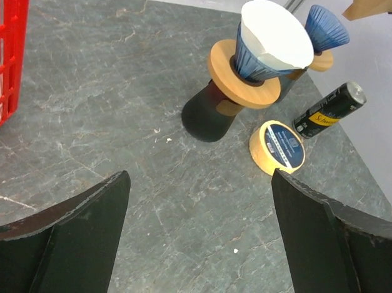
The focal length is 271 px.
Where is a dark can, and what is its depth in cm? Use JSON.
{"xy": [329, 109], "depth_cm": 53.4}
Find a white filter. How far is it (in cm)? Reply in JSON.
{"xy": [272, 31], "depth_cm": 32.1}
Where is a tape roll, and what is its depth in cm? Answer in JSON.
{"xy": [277, 147], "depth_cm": 50.0}
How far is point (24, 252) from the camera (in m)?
0.061
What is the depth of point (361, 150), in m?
0.693
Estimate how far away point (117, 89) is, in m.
0.450
